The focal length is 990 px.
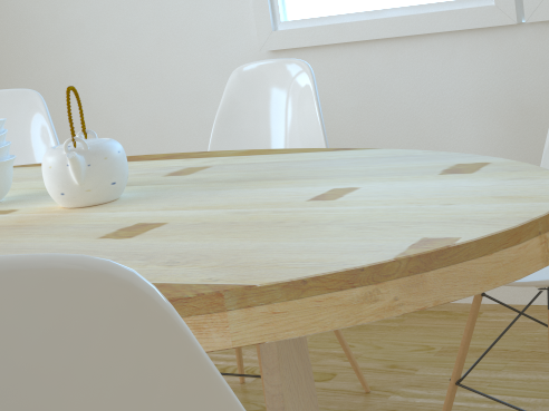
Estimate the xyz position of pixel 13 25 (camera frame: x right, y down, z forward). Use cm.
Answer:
(-102, -72, 402)

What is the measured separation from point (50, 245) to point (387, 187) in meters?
0.51

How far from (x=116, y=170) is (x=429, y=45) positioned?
1.59 metres

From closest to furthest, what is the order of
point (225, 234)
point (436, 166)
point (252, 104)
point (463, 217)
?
point (463, 217)
point (225, 234)
point (436, 166)
point (252, 104)

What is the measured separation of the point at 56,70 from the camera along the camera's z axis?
13.0 feet

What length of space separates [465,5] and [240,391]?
1.33 m

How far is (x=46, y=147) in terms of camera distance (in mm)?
2956

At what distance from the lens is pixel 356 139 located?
10.9 ft

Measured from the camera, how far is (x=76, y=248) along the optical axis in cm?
143

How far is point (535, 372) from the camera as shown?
2.58 m

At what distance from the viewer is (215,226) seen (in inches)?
56.8

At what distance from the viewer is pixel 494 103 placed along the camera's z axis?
3.02m

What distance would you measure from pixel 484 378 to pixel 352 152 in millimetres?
938

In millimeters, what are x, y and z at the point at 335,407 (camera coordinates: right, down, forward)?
(159, 522, 2584)

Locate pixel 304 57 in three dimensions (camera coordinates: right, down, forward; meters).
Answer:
(0.10, -0.50, 3.35)

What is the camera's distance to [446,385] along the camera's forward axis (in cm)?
259

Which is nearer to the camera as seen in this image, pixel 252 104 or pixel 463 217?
pixel 463 217

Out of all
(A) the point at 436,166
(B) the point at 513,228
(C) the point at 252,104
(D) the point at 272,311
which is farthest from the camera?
(C) the point at 252,104

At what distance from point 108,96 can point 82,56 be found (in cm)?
19

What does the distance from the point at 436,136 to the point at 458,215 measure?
75.2 inches

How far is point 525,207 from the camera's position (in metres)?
1.26

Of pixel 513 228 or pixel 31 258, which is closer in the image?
pixel 31 258

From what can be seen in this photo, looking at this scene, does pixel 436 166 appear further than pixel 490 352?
No
